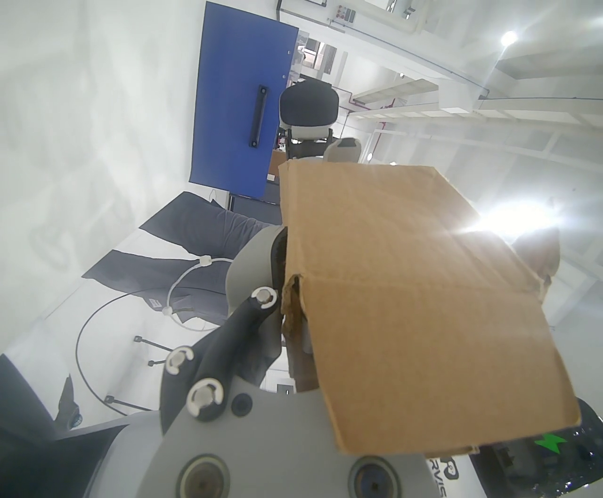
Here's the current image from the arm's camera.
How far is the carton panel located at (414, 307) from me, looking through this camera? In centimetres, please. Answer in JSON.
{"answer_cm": 6.9}

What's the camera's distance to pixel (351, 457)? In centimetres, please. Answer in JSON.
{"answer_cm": 4.9}

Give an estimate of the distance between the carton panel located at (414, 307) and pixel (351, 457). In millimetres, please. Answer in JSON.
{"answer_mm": 43}

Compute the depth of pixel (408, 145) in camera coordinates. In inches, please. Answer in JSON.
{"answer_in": 254.2}

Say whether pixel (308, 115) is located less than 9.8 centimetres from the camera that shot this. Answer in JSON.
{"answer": false}

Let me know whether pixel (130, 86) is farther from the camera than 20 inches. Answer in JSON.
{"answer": false}

